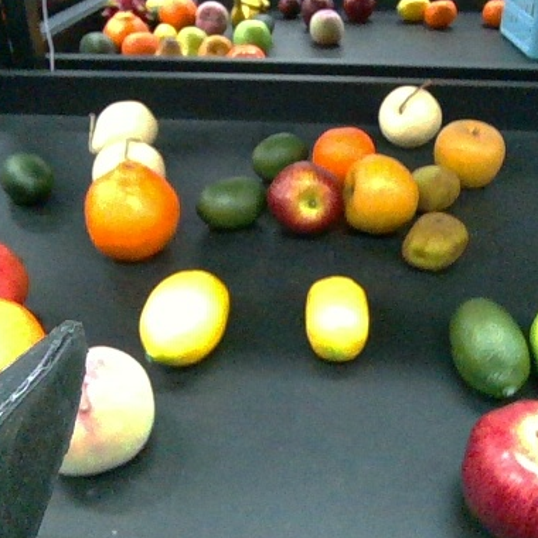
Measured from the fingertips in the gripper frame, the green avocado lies 0.158 meters to the right, 0.239 meters down and 0.257 meters forward.
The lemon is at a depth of 0.470 meters.
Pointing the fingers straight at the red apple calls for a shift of 0.137 meters to the right and 0.213 meters down.
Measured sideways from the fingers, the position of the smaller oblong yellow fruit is 0.041 meters to the right.
